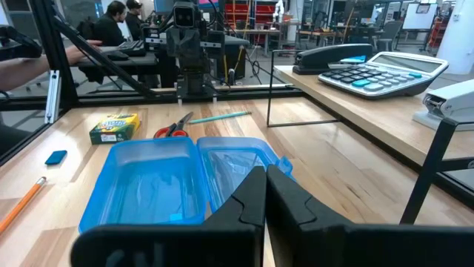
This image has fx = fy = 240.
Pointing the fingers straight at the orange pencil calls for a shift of 12.3 inches to the left and 6.1 inches down.
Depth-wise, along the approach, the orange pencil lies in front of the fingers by 6.2 inches.
